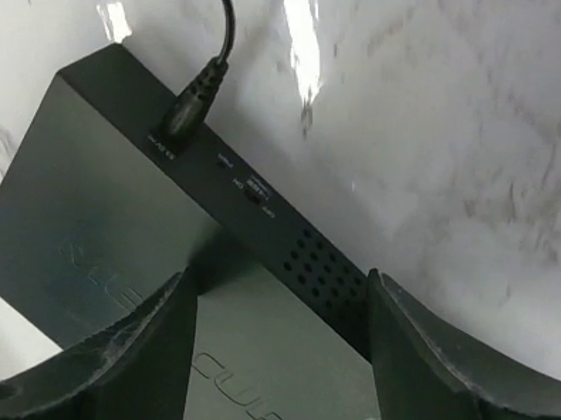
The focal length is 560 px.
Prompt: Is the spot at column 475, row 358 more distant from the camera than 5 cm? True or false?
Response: true

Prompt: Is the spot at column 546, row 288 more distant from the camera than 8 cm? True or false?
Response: true

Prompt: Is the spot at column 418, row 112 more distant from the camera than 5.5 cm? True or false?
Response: true

